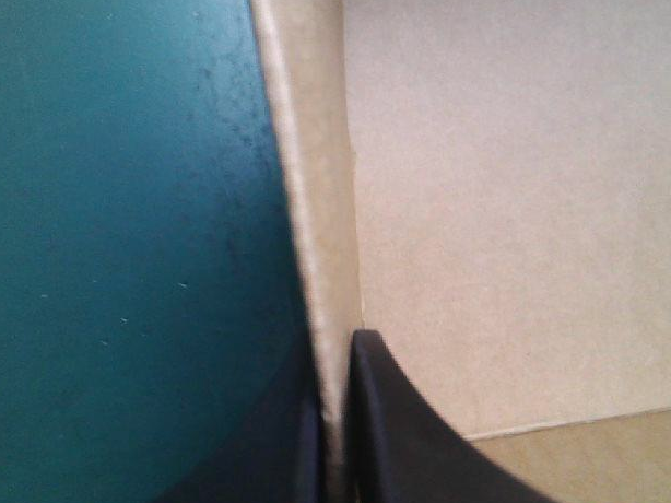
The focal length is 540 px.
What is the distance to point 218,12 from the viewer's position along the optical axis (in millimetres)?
222

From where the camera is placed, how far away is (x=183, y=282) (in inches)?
9.42

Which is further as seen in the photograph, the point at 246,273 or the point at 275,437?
the point at 246,273

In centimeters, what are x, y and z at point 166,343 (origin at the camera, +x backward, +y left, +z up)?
(-24.3, 7.5, -4.1)

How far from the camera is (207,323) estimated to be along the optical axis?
0.24 metres

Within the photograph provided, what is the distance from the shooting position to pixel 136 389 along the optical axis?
24.5 cm

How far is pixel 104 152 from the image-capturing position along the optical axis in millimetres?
226

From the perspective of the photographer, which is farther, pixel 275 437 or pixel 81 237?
pixel 81 237

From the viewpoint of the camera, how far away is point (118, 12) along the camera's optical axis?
0.22 m

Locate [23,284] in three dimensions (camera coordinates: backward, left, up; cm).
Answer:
(-23.2, 13.2, -1.4)

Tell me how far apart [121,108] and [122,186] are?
32 mm

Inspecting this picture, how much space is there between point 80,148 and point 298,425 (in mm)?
189

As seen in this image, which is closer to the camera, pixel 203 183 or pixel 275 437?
pixel 275 437

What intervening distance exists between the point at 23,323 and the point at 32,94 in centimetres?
9.6

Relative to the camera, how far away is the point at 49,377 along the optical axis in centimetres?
24.1

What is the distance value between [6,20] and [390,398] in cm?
22.3

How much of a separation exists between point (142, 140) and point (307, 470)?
19.0cm

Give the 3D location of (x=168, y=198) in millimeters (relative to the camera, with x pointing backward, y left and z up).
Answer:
(-232, 72, 23)

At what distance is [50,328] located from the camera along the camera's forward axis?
0.24 meters

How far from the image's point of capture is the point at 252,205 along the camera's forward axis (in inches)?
9.28

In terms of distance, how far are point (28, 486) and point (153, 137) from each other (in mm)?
166
